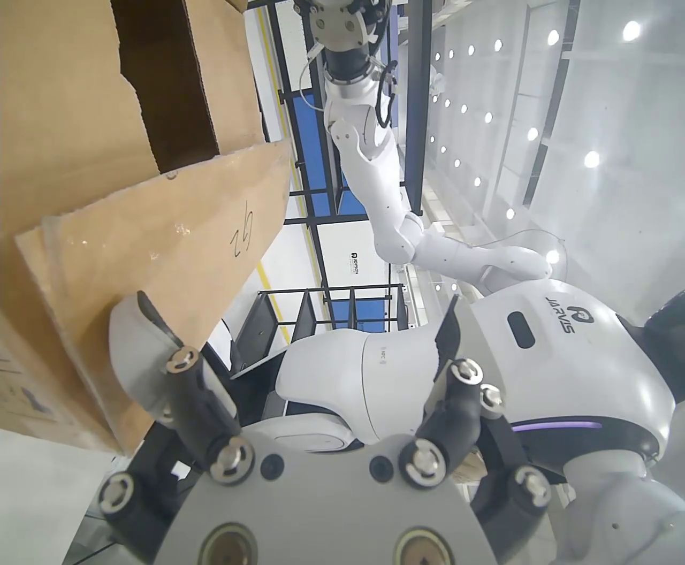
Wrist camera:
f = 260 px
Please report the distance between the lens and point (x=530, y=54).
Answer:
373.6 cm
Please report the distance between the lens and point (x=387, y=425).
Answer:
45.1 cm
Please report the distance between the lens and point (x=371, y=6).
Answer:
25.5 cm
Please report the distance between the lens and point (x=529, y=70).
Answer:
382.8 cm
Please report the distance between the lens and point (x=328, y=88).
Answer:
36.6 cm
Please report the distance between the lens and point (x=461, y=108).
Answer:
505.6 cm
